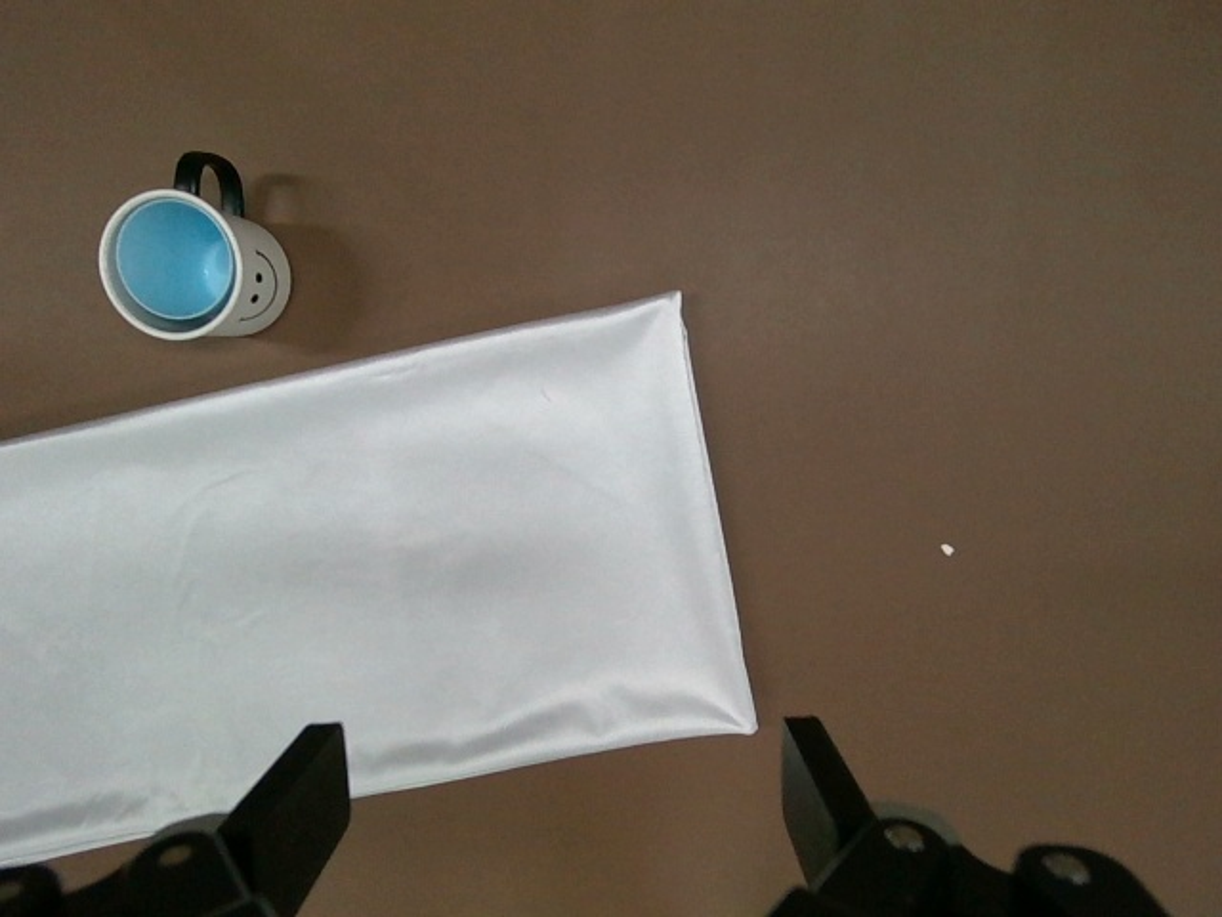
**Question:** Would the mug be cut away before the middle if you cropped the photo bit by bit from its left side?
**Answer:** yes

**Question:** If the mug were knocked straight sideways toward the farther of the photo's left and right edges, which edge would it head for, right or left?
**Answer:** right

